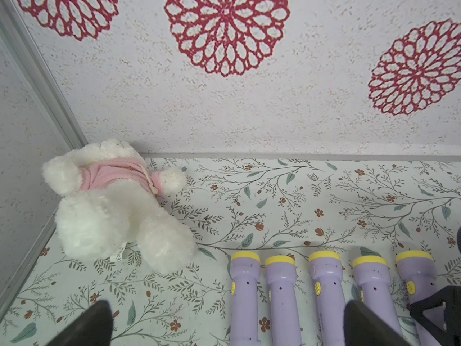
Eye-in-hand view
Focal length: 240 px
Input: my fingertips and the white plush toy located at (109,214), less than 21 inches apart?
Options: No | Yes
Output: Yes
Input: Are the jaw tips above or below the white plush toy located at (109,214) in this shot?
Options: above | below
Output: below
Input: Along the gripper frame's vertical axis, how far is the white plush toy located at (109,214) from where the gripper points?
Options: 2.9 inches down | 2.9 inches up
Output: 2.9 inches down
